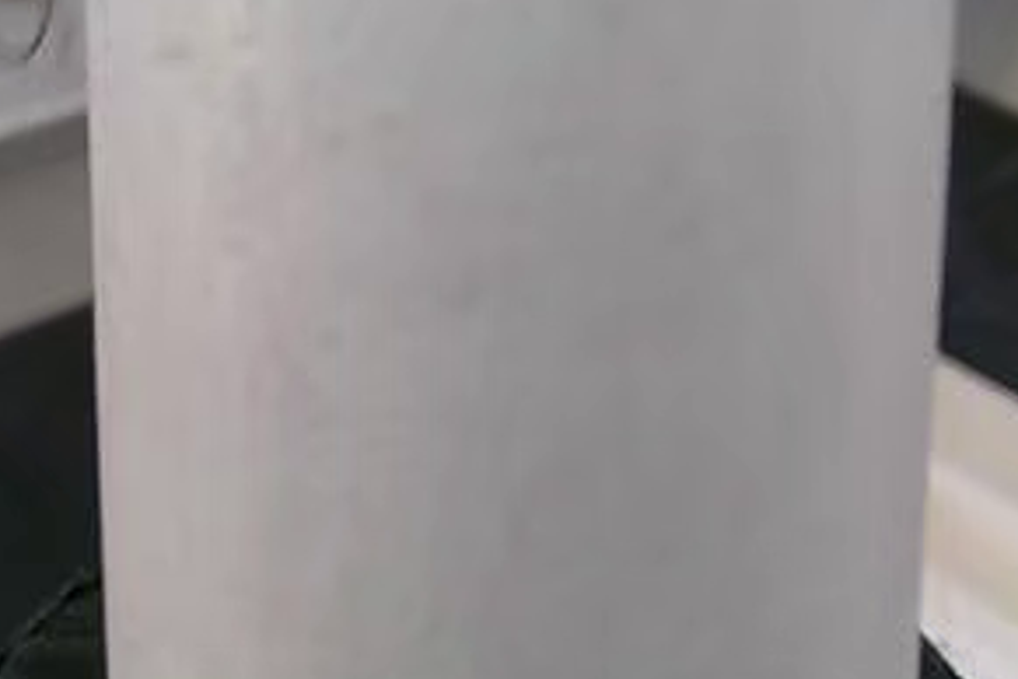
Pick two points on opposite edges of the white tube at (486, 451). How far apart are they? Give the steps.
Real size ≈ 3.5 cm
Endpoints: (106, 451), (921, 451)
Apparent size = 921 - 106 = 815 px
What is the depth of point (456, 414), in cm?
5.5
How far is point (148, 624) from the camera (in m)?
0.060
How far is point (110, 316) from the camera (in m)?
0.062
